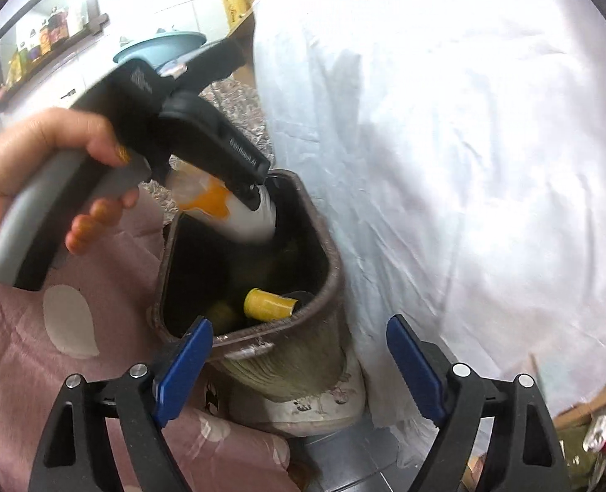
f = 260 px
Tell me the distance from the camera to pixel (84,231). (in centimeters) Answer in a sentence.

The depth is 10.0 centimeters.

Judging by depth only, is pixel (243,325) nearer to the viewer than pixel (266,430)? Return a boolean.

False

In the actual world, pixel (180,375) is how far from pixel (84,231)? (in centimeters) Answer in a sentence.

That's roughly 9.5 centimeters.

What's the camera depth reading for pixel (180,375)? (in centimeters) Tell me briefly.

Maybe 7.4 centimeters.

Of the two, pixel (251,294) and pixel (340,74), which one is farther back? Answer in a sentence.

It's pixel (251,294).

